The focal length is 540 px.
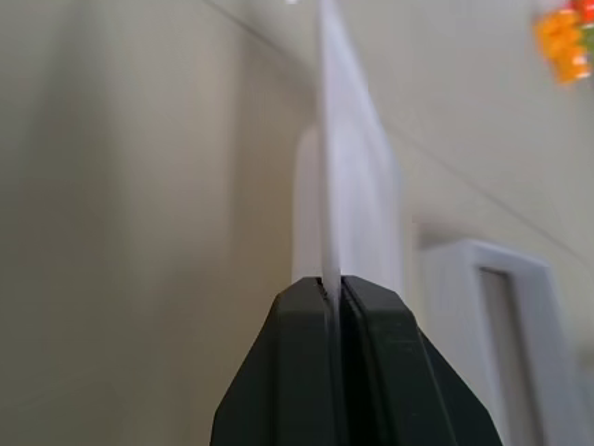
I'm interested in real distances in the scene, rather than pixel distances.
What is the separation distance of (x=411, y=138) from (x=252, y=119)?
93 millimetres

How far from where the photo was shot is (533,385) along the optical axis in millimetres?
239

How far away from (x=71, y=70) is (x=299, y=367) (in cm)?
7.4

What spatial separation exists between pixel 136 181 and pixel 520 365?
7.77 inches

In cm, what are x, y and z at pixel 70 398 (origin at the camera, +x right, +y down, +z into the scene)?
(-3.7, 2.9, 8.4)

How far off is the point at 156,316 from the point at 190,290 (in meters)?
0.010

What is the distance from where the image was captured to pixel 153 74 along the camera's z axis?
0.119 meters

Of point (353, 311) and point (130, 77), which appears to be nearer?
point (353, 311)

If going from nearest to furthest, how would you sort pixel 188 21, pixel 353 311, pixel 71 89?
pixel 353 311, pixel 71 89, pixel 188 21

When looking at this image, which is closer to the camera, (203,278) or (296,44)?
(203,278)

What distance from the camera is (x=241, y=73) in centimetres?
14.2

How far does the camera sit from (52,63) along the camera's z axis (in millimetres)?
100

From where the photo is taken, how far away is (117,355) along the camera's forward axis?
9.3 centimetres

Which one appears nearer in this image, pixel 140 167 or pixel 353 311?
pixel 353 311

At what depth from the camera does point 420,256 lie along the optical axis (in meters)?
0.195

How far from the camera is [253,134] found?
138 millimetres

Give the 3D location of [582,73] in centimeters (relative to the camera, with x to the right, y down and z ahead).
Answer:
(23.4, -12.3, 45.1)

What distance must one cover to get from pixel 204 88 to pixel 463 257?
0.374 ft

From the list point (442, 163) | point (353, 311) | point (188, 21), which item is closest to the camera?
point (353, 311)

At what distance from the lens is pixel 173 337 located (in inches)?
4.04

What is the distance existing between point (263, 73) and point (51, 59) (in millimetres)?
61

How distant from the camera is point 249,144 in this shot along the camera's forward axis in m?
0.136

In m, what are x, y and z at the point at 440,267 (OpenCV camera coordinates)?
(0.052, 0.016, 0.196)
